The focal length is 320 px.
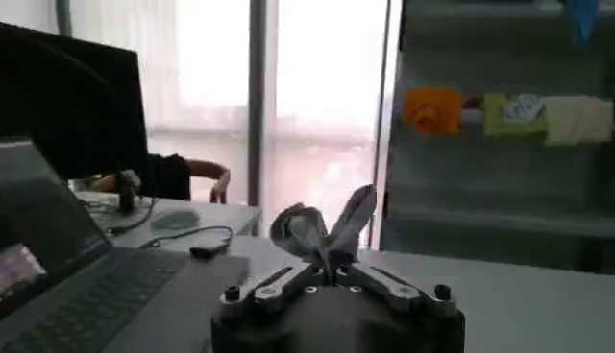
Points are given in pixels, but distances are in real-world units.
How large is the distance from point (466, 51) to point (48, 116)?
149.6 cm

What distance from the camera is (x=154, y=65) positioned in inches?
73.06

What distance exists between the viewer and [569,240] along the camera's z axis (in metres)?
1.403

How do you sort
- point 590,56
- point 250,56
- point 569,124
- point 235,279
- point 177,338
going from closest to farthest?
point 177,338 < point 235,279 < point 569,124 < point 590,56 < point 250,56

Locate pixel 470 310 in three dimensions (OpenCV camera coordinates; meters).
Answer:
(0.234, 0.188, 0.455)

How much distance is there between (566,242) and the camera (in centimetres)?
140.8

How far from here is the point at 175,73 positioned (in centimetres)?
184.6

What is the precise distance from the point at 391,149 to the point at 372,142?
659 millimetres

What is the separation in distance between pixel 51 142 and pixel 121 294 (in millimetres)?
473

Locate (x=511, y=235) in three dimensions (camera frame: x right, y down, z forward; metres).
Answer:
(0.930, 0.253, 1.441)

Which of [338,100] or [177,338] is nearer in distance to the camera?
[177,338]

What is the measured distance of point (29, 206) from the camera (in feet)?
1.556

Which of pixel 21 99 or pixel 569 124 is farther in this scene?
pixel 569 124

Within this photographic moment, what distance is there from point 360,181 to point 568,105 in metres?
0.937

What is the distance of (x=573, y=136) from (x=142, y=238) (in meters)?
1.280

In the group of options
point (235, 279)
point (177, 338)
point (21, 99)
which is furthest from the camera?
point (21, 99)

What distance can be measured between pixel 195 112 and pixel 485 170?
157.8 centimetres

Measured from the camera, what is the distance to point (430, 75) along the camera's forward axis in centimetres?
141.8

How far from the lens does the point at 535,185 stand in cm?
140.8

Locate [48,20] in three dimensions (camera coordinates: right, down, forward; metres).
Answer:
(-1.537, -0.946, 1.863)

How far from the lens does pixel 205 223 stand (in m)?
0.746

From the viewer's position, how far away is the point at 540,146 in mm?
1373

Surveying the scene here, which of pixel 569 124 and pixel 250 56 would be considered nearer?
pixel 569 124
